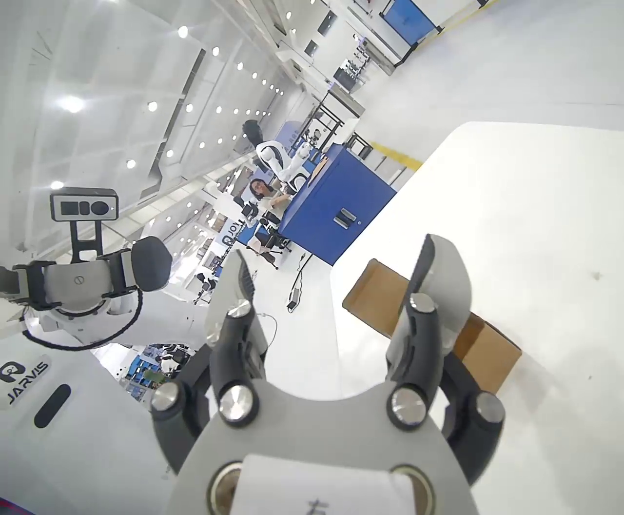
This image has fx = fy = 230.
[INFO] the spot at pixel (x=277, y=74) to the spot at pixel (x=233, y=76) straight line (cm): 115
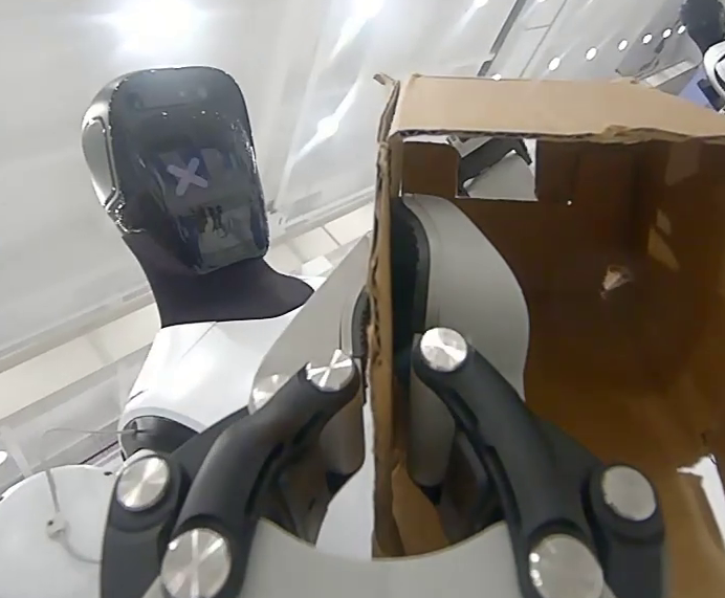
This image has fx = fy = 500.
[INFO] the spot at pixel (x=350, y=54) to the spot at pixel (x=269, y=9) straight line (cm): 99
